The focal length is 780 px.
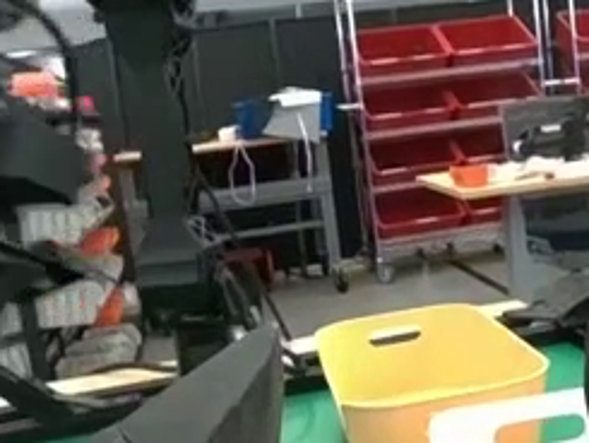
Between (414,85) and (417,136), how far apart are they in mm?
234

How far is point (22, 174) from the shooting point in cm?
40.7

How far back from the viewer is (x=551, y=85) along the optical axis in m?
3.549

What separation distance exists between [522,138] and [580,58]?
0.983 m

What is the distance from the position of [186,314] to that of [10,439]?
0.183 m

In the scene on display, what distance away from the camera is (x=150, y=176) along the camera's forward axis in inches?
28.16

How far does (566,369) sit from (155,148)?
41.8 centimetres

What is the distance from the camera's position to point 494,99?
11.775 feet

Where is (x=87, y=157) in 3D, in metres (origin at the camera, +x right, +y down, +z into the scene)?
(-0.112, -0.035, 0.438)

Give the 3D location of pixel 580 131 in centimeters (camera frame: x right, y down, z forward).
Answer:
(101.1, -31.8, 268.6)

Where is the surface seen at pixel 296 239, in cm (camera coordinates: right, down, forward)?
(2.1, 9.1, 397.5)

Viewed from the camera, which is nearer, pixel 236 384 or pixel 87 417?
pixel 236 384

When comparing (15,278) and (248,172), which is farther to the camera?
(248,172)

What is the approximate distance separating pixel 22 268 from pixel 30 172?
0.066 m

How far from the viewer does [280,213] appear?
3.963 meters

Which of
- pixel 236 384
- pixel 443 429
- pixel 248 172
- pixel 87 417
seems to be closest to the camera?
pixel 236 384

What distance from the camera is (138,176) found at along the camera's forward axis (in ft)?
2.395

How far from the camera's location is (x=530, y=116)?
9.196 feet

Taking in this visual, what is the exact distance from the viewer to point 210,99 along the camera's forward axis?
4.155 meters

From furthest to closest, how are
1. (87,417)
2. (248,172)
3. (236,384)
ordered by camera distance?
(248,172)
(87,417)
(236,384)

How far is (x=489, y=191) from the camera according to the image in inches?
97.42

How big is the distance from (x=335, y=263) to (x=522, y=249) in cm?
119.9

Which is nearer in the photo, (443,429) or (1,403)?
(443,429)
